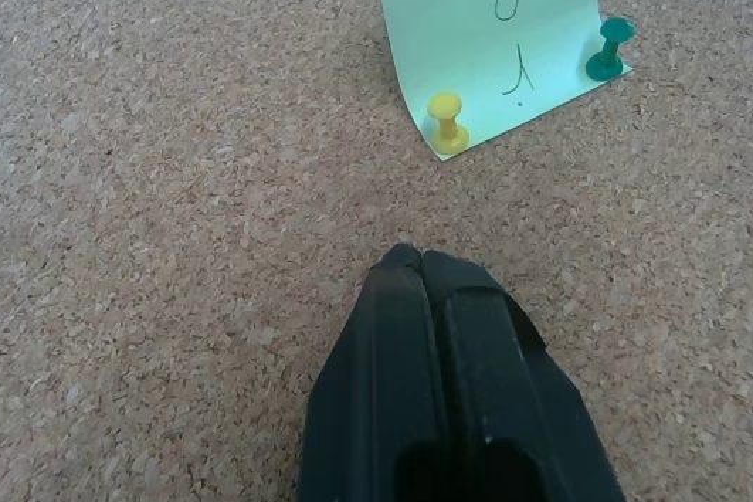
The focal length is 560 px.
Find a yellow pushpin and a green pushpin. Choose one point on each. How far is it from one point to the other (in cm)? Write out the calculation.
Yellow pushpin: at (447, 124), depth ≈ 11.5 cm
Green pushpin: at (609, 48), depth ≈ 12.1 cm
Difference in the image plane ≈ 4.0 cm
Depth difference = 12.1 - 11.5 = 0.6 cm
Straight-line distance = √(difference in the image plane² + depth difference²) = √(4.0² + 0.6²) = 4.0 cm
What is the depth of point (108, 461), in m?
0.095
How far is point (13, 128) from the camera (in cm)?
13.4
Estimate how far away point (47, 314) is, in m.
0.109
